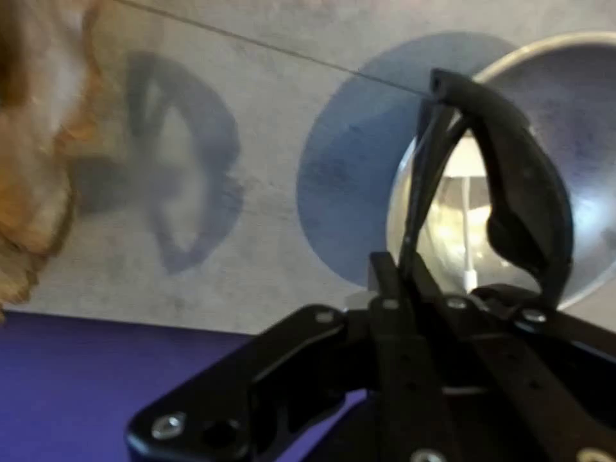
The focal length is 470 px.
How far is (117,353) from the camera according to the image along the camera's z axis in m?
0.379

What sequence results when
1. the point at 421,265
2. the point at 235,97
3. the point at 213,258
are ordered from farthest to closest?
1. the point at 213,258
2. the point at 235,97
3. the point at 421,265

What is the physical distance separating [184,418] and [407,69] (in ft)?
0.890

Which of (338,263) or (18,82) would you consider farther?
(338,263)

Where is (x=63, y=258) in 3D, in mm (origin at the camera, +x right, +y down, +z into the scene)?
(-170, 19, 327)

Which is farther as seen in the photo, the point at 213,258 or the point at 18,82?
the point at 213,258

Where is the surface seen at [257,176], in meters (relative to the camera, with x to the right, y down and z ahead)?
(-0.035, -0.038, 0.323)

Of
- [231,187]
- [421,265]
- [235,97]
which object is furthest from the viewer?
[231,187]

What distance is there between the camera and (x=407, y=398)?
8.4 centimetres

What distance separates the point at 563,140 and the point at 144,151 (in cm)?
29.2

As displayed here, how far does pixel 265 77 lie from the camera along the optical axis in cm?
28.9

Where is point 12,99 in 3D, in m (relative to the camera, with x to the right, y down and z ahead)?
(-0.156, -0.069, 0.250)

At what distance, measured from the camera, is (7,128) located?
0.835ft

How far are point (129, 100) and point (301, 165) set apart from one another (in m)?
0.115

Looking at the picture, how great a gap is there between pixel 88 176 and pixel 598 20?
34.7 centimetres

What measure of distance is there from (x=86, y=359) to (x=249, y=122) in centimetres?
23.2

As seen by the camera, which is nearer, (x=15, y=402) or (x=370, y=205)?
(x=370, y=205)

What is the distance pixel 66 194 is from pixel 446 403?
0.239m

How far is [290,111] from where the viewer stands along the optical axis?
303 millimetres

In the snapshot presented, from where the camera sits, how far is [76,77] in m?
0.231

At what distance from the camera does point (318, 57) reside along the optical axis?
0.289 metres

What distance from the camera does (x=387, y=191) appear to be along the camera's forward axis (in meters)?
0.349

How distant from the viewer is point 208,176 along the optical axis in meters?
0.316
